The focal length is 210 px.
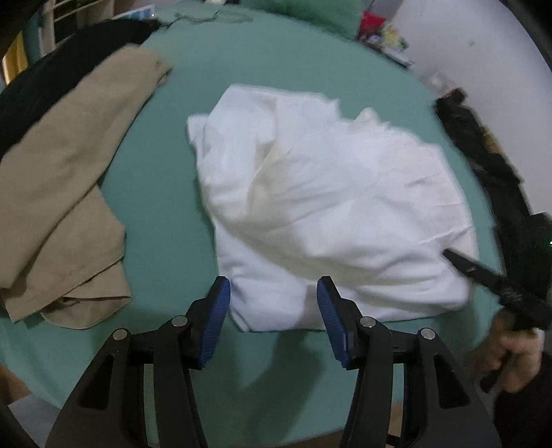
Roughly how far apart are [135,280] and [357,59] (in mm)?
801

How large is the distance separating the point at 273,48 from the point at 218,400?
0.553 meters

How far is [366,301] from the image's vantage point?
0.456 ft

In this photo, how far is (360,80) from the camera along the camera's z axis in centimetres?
38.8

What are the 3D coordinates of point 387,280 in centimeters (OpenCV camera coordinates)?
(8.3, 4.0, 13.4)

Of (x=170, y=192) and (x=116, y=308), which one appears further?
(x=170, y=192)

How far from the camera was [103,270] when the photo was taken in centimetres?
9.9

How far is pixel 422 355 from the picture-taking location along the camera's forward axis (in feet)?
0.168

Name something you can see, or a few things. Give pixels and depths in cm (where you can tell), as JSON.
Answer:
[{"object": "green bed sheet", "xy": [165, 192], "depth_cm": 14.6}, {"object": "white garment", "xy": [320, 210]}, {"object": "beige garment", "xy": [65, 192]}]

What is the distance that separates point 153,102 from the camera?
0.602ft

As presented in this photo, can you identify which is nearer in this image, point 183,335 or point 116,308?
point 183,335

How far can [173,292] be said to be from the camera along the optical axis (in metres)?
0.121

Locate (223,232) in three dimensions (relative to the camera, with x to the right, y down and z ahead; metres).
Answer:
(-0.032, 0.004, 0.133)

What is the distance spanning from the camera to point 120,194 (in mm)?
134

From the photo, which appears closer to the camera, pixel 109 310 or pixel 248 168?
pixel 109 310

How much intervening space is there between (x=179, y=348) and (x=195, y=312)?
23mm

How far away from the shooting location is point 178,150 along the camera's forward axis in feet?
0.541

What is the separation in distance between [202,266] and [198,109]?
16.6 centimetres
